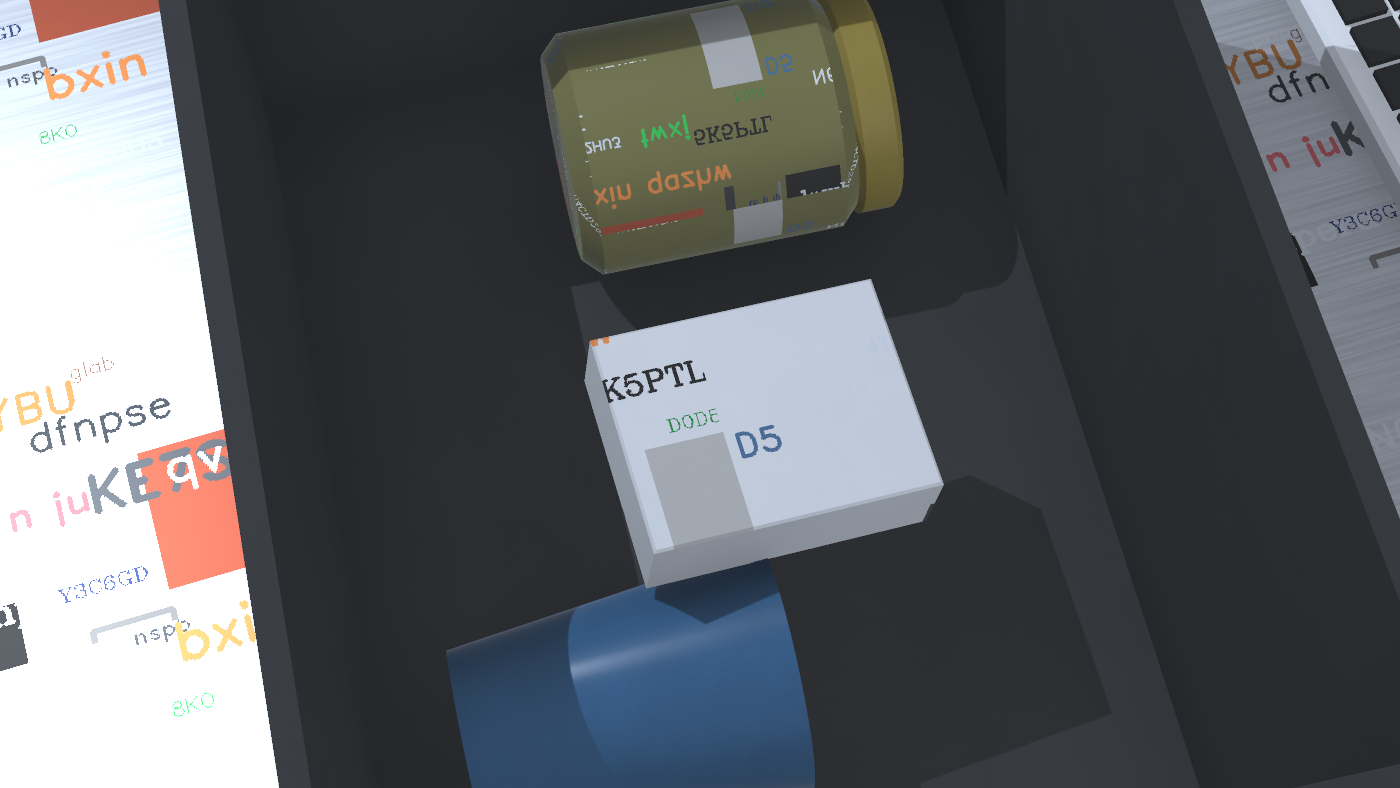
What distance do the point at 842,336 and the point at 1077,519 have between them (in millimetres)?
124

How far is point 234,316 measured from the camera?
23.08 inches

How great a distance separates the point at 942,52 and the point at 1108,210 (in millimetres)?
171

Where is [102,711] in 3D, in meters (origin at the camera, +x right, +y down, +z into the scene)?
(-0.189, 0.100, 0.773)

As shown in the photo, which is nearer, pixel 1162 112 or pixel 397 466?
pixel 1162 112

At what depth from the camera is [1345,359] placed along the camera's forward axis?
2.706ft

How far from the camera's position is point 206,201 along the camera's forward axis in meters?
0.600

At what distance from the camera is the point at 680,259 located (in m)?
0.841

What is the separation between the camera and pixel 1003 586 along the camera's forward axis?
2.579ft

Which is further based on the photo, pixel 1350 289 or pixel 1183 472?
pixel 1350 289

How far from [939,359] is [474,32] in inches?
7.74

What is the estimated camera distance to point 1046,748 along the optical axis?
762mm

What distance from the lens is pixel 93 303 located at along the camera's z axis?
839 mm

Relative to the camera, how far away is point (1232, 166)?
60.4 cm

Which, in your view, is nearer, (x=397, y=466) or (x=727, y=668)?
(x=727, y=668)

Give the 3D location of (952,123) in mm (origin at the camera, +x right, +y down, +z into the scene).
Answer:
(89, -96, 864)

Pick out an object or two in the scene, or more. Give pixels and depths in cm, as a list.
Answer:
- jar [721, 127]: 77.6 cm
- box [760, 432]: 70.7 cm

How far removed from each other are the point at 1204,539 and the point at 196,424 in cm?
33.7
